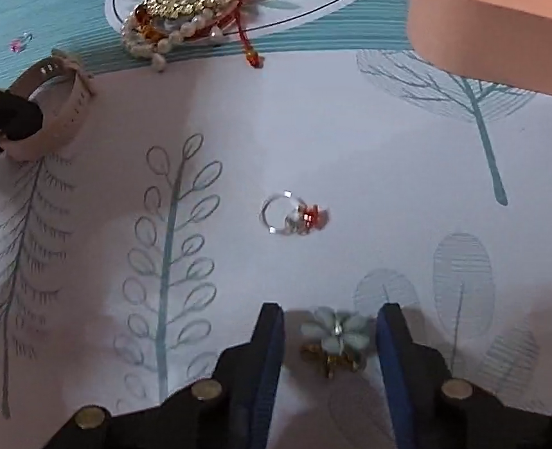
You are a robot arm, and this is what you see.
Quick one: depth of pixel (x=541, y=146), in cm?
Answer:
The camera sees pixel (x=541, y=146) at a depth of 14.3 cm.
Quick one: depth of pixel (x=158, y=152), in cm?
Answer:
The camera sees pixel (x=158, y=152) at a depth of 16.9 cm.
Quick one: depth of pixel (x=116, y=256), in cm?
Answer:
The camera sees pixel (x=116, y=256) at a depth of 15.2 cm.
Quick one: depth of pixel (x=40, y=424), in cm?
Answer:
The camera sees pixel (x=40, y=424) at a depth of 12.9 cm.
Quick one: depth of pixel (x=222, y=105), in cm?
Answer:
The camera sees pixel (x=222, y=105) at a depth of 17.4 cm.
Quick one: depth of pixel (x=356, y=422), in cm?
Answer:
The camera sees pixel (x=356, y=422) at a depth of 11.6 cm.
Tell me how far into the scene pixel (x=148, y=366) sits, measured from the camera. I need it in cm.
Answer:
Along the camera's viewing axis, pixel (x=148, y=366) is 13.3 cm out.
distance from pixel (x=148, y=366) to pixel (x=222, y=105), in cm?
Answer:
A string stretched from pixel (x=148, y=366) to pixel (x=222, y=105) would measure 11.5 cm.
